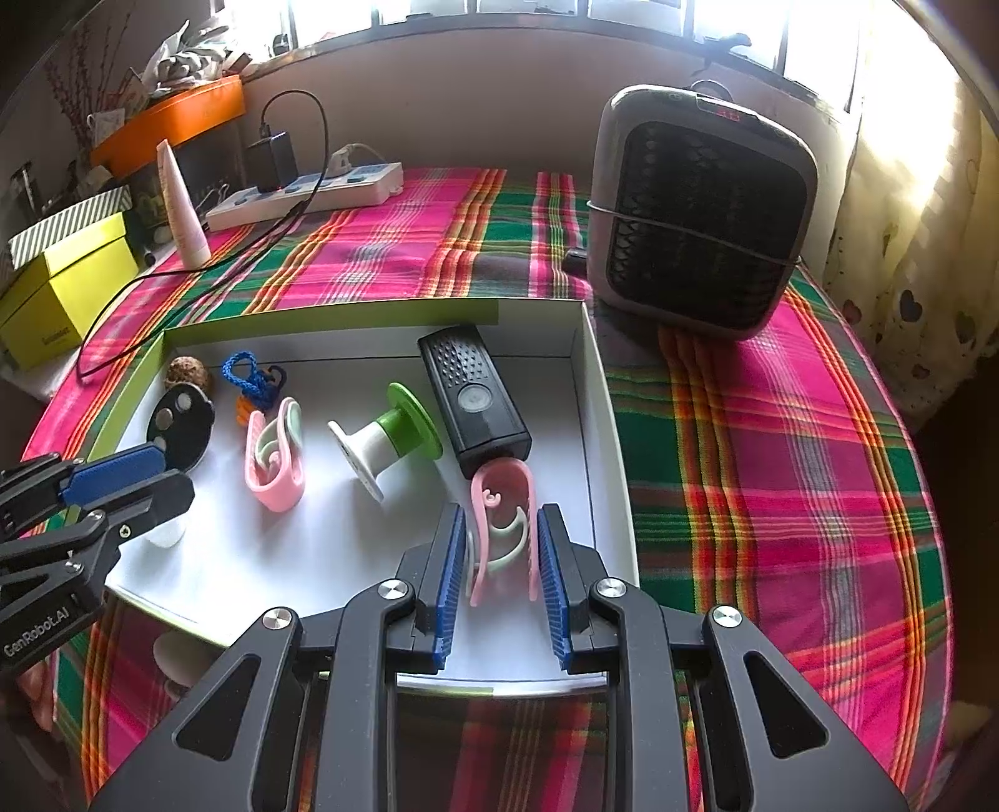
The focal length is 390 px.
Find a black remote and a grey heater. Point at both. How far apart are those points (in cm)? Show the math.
Black remote: pixel (484, 421), depth ~ 13.6 cm
Grey heater: pixel (702, 201), depth ~ 13.8 cm
Gap across the image ~ 14.2 cm
Depth gap = 13.8 - 13.6 = 0.2 cm
Straight-line distance = sqrt(gap across the image**2 + depth gap**2) = sqrt(14.2**2 + 0.2**2) = 14.2 cm
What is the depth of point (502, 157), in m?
0.429
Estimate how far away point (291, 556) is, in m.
0.125
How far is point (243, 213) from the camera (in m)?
0.327
